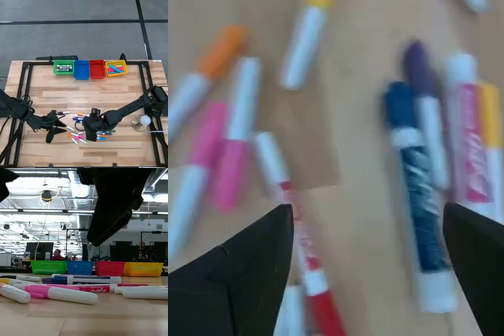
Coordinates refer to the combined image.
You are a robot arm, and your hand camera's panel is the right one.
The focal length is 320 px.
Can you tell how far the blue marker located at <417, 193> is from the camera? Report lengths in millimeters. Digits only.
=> 164
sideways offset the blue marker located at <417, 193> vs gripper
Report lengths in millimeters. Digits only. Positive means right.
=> 30
